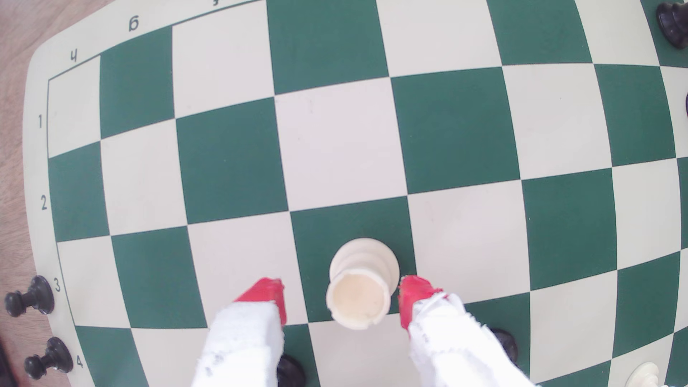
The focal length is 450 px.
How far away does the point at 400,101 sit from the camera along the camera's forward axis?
5.38 inches

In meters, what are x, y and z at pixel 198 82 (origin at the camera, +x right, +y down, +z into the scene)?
(-0.057, -0.042, 0.140)

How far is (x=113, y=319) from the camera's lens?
14.8 cm

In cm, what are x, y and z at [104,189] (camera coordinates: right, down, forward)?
(-10.1, -0.5, 14.5)

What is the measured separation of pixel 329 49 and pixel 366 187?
4.7 cm

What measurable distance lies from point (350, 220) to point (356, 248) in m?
0.01

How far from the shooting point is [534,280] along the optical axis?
0.14 m

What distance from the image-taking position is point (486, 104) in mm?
135

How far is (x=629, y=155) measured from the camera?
0.435 feet

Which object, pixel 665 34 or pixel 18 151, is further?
pixel 18 151

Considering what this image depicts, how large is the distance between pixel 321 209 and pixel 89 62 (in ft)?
0.39

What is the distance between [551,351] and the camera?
138 millimetres

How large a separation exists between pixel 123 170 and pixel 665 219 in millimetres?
210

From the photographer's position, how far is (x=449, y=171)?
13.7cm

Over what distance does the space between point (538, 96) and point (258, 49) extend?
0.313 ft

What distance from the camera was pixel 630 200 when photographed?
0.438 ft

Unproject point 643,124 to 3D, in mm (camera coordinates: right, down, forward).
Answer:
(106, -30, 131)

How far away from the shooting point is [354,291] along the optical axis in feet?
0.36

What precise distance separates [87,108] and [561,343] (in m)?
0.21
